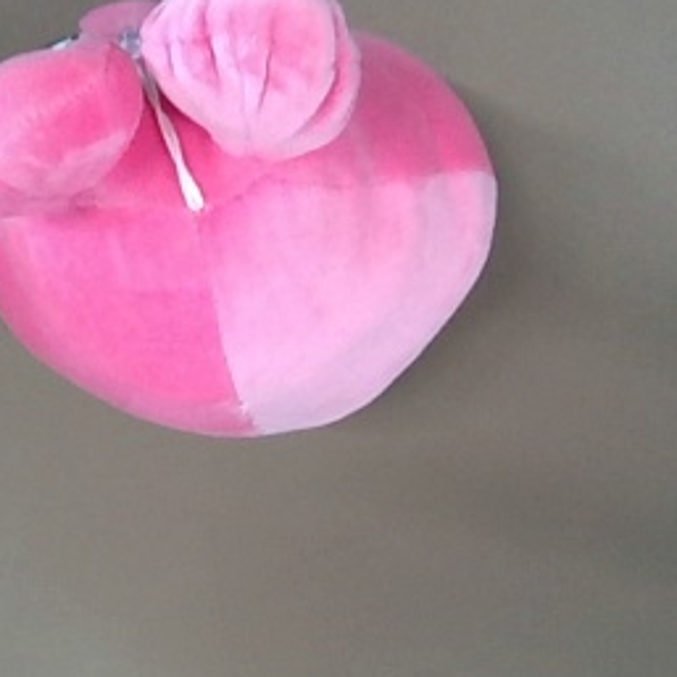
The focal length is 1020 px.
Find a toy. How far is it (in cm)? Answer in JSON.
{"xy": [222, 198], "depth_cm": 28.2}
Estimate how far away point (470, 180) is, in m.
0.345
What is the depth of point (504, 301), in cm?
45.0
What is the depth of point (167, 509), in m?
0.504
